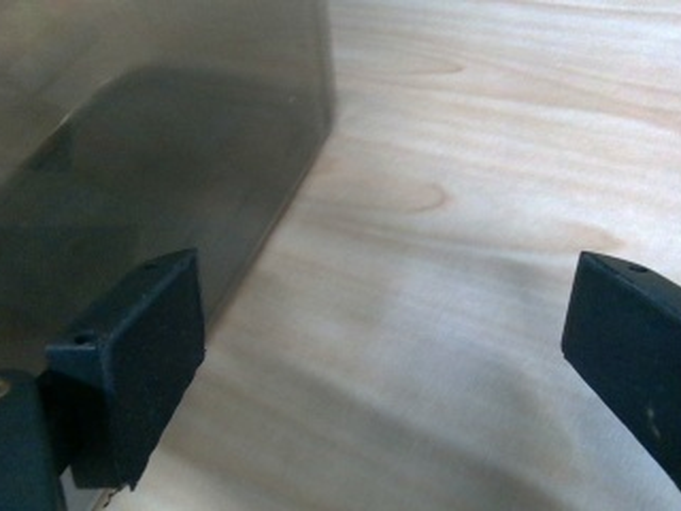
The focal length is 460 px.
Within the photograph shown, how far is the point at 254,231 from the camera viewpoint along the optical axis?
0.156m

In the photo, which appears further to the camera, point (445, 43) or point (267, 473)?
point (445, 43)

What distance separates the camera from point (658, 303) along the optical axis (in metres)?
0.073

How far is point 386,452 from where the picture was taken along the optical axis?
112 mm

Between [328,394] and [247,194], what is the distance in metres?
0.079

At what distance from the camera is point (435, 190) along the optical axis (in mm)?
152

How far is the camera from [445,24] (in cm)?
19.8

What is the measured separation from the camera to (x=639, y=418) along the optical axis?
0.077 m

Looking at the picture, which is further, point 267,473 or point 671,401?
point 267,473

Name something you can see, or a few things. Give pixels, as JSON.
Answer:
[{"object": "smoky wall", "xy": [101, 160]}]

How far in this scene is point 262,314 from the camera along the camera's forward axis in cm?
13.8

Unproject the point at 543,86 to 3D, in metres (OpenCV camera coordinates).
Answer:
(0.074, -0.062, 0.168)

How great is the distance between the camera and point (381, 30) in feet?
0.665

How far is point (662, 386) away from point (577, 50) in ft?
0.488

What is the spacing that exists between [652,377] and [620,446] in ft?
0.136

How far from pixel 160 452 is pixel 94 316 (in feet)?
0.225

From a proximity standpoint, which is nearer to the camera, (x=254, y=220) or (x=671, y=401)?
(x=671, y=401)

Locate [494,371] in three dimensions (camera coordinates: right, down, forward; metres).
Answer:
(0.039, 0.030, 0.118)
